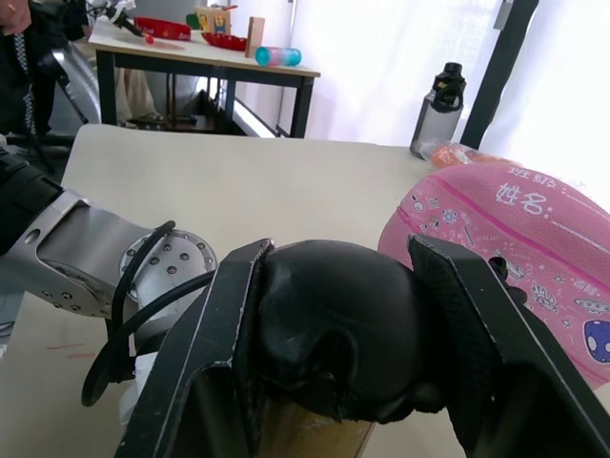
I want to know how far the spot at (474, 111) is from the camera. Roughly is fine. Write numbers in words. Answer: Nine hundred fifty-eight millimetres
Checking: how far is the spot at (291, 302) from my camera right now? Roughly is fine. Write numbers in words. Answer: Sixty-seven millimetres
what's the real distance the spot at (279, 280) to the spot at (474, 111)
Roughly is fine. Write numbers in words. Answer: One thousand thirty-eight millimetres
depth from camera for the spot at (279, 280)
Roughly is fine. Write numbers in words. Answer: Seventy-two millimetres
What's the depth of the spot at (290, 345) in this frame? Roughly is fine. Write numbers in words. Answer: Sixty-four millimetres
